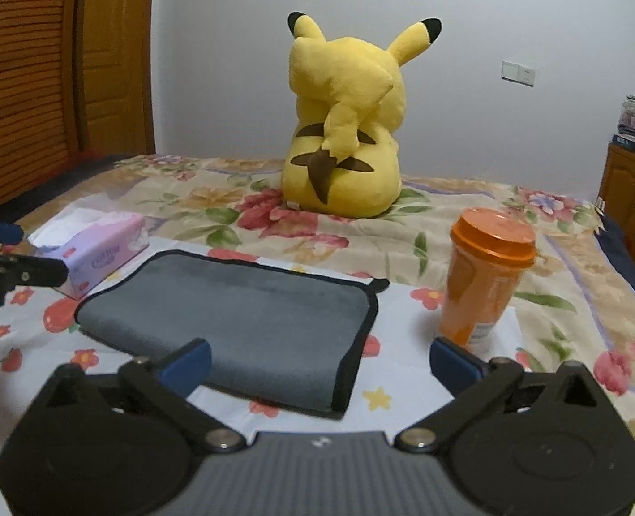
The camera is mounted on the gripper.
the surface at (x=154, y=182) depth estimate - 0.76 meters.
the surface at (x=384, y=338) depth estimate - 0.32 meters.
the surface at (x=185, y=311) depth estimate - 0.32 meters.
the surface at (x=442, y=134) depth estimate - 1.40 meters.
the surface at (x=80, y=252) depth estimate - 0.33 meters.
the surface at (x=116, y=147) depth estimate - 1.48 meters.
